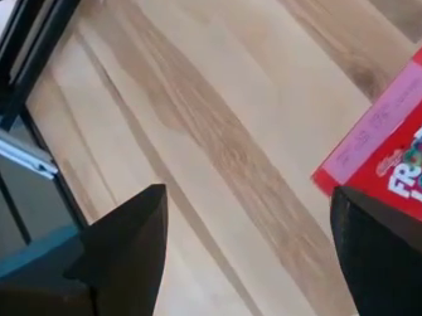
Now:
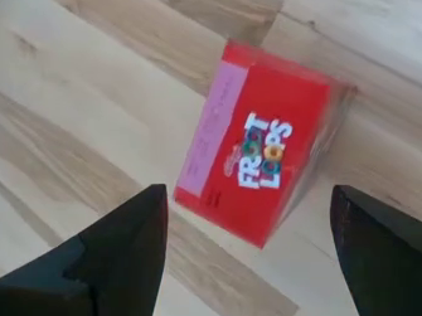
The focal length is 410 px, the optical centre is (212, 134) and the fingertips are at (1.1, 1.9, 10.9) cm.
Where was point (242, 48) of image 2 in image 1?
out of view
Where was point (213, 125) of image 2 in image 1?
[381, 122]
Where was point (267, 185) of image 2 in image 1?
[418, 198]
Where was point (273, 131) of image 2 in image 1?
out of view
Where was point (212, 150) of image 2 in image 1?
[370, 145]
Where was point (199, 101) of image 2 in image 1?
[338, 76]
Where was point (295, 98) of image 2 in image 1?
out of view
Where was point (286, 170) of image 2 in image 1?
out of view
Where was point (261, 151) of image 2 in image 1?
out of view
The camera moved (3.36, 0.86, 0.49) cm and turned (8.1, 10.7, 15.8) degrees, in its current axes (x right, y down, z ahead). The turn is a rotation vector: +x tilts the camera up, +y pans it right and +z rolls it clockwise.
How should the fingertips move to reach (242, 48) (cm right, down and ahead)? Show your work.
In image 1: out of view, so can't triangulate
Depth by eye: about 15.7 cm
Right of the camera = (x - centre x) * depth / focal length = (242 - 212) * 15.7 / 410 = 1.1 cm
Down from the camera = (y - centre y) * depth / focal length = (48 - 134) * 15.7 / 410 = -3.3 cm
From the fingertips = (right, down, depth) - fingertips = (1.1, -3.3, 15.7) - (1.1, 1.9, 10.9) = (0.0, -5.2, 4.8) cm
If I closed now, would that point be between the fingertips? no
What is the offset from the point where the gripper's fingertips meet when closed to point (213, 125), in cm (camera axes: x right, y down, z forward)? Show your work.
In image 1: (381, 122)
Lens distortion: small
Without the rotation = (381, 122) rotated by (-8.1, -10.7, -15.8) degrees = (296, 146)
Shift in x = 296 - 213 = 83 px
Pixels from centre = 296 - 212 = 84 px
Depth = (focal length * move right - pixels from centre * move ahead) / shift = (410 * 3.36 - 84 * 0.49) / 83 = (1377.6 - 41.16) / 83 = 1336.44 / 83 = 16.1 cm
Right of the camera = (x - centre x) * depth / focal length = (213 - 212) * 16.1 / 410 = 0.0 cm
Down from the camera = (y - centre y) * depth / focal length = (125 - 134) * 16.1 / 410 = -0.4 cm
From the fingertips = (right, down, depth) - fingertips = (0.0, -0.4, 16.1) - (1.1, 1.9, 10.9) = (-1.1, -2.3, 5.2) cm
If I closed now, would that point be between the fingertips? no
